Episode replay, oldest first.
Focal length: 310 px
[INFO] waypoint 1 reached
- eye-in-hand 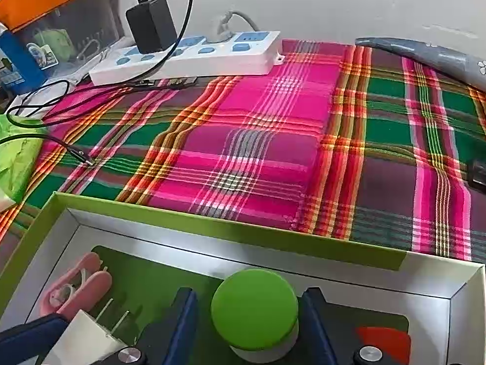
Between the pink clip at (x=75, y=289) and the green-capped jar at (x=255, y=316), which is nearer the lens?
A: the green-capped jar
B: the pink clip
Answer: A
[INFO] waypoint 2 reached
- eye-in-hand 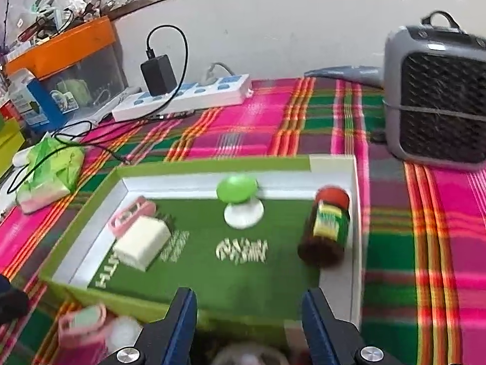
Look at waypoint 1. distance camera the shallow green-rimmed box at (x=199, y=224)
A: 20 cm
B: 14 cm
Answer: B
